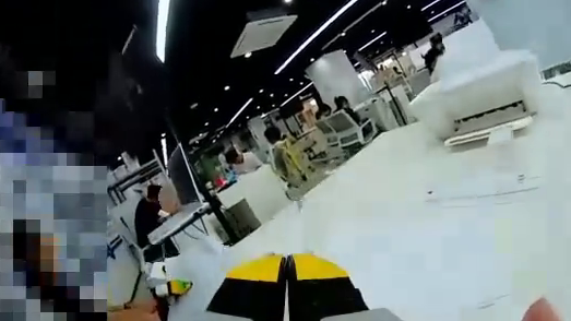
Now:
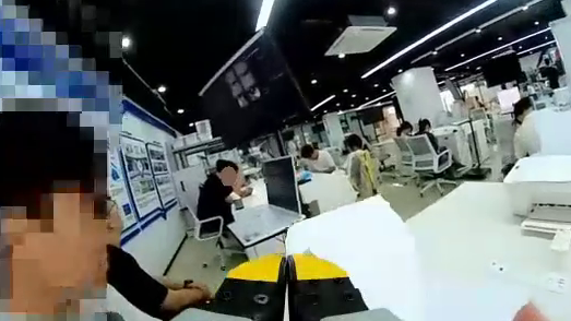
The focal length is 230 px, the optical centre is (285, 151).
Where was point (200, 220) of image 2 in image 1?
[142, 248]
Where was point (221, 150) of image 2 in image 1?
[151, 176]
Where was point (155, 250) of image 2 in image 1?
[113, 290]
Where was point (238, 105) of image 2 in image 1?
[129, 111]
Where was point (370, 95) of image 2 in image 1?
[288, 91]
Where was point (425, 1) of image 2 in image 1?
out of view
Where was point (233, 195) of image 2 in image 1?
[161, 214]
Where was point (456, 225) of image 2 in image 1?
[373, 169]
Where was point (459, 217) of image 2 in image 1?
[375, 163]
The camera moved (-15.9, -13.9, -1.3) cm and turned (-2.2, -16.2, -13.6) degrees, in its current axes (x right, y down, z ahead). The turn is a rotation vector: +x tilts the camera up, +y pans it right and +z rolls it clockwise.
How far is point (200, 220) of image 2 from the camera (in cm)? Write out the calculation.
Same point in image 1: (142, 248)
Lens distortion: too large to triangulate
Depth by eye ≈ 237.1 cm
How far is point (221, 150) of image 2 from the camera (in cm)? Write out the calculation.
Same point in image 1: (151, 176)
Lens distortion: too large to triangulate
Depth by eye ≈ 475.0 cm
